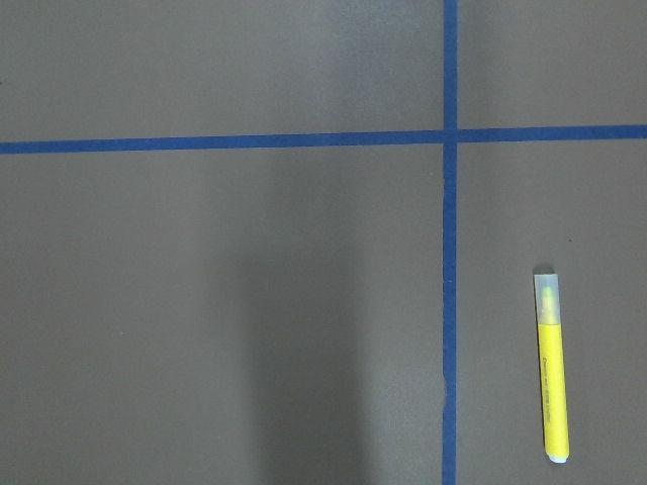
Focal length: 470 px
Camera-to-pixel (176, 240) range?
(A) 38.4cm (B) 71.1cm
(A) 38.4cm
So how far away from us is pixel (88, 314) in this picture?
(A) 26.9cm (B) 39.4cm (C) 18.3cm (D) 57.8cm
(B) 39.4cm
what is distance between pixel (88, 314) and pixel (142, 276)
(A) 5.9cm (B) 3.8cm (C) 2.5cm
(A) 5.9cm
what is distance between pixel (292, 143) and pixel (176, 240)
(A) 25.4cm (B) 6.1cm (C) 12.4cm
(C) 12.4cm
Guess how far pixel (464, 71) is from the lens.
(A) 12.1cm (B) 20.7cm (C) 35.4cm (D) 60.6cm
(C) 35.4cm
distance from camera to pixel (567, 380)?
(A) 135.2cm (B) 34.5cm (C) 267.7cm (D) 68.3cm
(B) 34.5cm
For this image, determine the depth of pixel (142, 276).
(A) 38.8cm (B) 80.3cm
(A) 38.8cm
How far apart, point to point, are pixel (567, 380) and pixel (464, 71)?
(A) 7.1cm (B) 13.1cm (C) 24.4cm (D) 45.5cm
(C) 24.4cm
